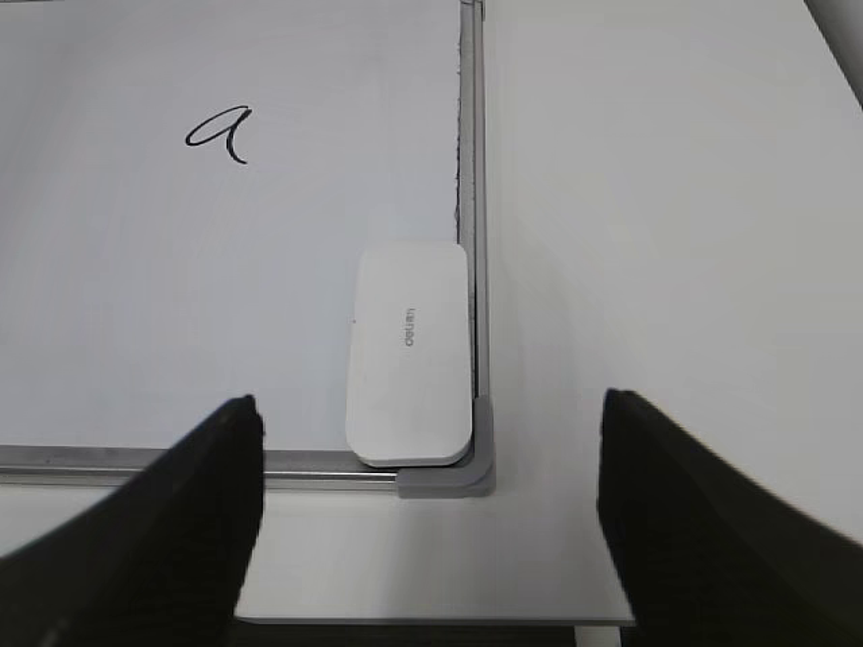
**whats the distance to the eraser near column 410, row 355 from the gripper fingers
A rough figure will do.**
About 22cm

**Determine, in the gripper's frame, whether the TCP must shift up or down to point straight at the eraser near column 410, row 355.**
Down

